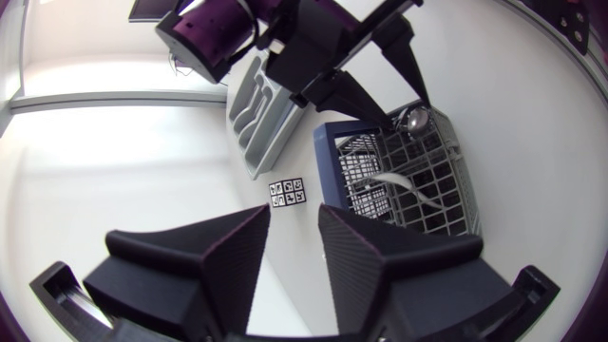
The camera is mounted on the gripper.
Q: Distance of pixel (436, 212) from the lens? Use m. Leave out the unit.
A: 0.17
Q: Tell me the distance from the camera to pixel (309, 232). Use m. Leave out the unit.
A: 0.51
Q: Give me the range from the camera to pixel (381, 79). Use m. Leave out the unit.
A: 0.34
Q: depth of pixel (218, 9)
Use m. Leave out the unit.
A: 0.12
Q: Next: depth of pixel (151, 69) minus depth of pixel (440, 51). Use m. Leave out the unit.
A: 1.13
Q: More than 0.2 meters between the camera and pixel (275, 332)?
A: yes
